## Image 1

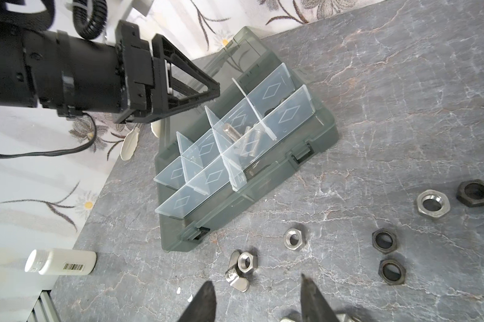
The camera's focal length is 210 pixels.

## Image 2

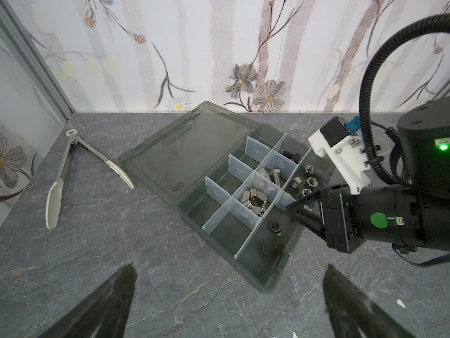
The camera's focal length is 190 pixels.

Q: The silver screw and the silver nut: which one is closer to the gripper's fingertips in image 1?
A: The silver nut
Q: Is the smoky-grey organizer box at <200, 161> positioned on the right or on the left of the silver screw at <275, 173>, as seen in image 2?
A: Left
